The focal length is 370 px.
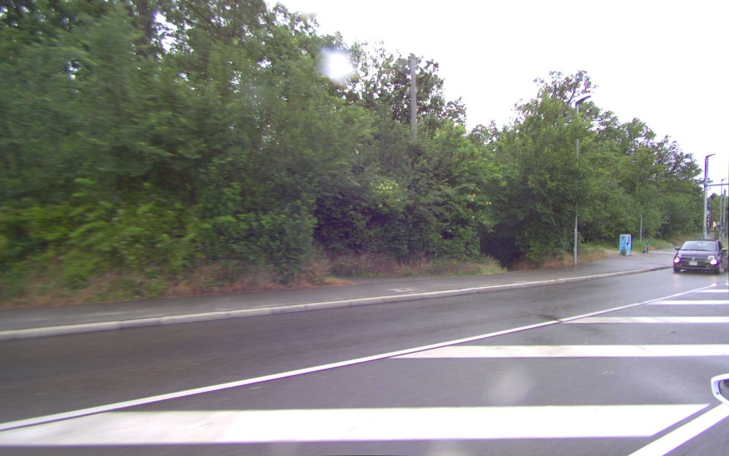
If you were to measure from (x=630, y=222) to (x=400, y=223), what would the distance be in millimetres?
32986

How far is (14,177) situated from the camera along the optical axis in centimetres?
801

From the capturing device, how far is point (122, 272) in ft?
28.2

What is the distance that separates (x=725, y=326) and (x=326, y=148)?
31.6ft

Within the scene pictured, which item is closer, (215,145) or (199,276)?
(215,145)

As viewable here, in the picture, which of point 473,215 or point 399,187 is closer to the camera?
point 399,187

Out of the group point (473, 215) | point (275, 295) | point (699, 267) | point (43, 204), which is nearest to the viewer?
point (43, 204)

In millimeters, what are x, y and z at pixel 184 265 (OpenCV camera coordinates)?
(-4504, 814, 9231)

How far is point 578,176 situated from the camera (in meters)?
19.6

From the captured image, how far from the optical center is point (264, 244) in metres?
10.3

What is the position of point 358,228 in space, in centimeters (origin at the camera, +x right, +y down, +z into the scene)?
(-37, -10, 1523)

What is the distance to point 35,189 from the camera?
8185 mm

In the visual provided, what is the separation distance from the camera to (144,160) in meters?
8.20

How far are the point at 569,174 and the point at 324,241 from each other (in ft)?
43.2

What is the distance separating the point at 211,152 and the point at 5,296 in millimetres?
5084

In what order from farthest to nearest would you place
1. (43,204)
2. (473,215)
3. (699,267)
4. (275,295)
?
(699,267) > (473,215) > (275,295) > (43,204)

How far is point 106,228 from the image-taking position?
8.26m

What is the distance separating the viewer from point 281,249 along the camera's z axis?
10.6m

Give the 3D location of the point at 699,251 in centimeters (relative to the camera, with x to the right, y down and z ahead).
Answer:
(1526, 91, 1715)

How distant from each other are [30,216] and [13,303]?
181 centimetres

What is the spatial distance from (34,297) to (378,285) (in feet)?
24.8

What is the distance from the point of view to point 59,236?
8.62 metres
